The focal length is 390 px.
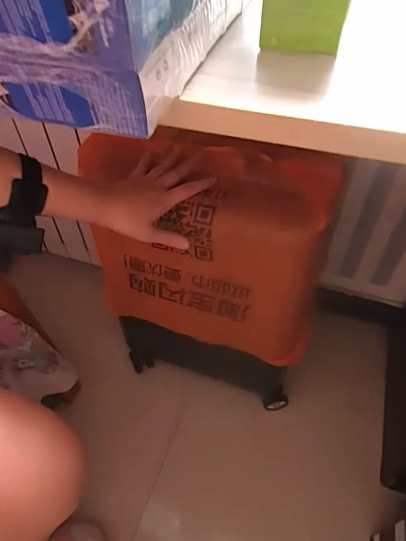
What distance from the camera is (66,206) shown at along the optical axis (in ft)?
1.49

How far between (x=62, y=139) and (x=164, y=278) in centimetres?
36.9

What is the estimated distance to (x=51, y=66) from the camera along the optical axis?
193 millimetres

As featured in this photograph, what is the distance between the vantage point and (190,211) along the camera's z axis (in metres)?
0.54

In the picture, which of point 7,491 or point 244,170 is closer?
point 7,491

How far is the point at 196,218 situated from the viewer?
54.2cm

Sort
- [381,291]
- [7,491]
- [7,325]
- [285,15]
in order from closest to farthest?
[285,15]
[7,491]
[7,325]
[381,291]

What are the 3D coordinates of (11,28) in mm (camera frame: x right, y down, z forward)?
(-90, -113, 182)

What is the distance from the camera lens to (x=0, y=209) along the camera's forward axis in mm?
420

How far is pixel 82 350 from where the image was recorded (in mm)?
1097

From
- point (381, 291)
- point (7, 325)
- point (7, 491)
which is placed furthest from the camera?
point (381, 291)

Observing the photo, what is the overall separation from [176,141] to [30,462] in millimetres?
461

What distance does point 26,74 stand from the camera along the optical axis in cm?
20.2

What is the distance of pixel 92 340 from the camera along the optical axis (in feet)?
3.59

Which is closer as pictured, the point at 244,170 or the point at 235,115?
the point at 235,115

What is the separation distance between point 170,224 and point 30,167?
199 mm

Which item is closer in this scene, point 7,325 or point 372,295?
point 7,325

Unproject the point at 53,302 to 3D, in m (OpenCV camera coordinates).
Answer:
(-0.440, 0.094, 1.144)

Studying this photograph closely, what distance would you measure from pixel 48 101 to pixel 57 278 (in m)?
1.01

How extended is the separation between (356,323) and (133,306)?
649mm

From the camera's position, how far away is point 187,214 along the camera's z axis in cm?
54.4

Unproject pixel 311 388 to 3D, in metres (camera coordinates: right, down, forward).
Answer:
(0.312, 0.339, 1.114)

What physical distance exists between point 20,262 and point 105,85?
1099 mm
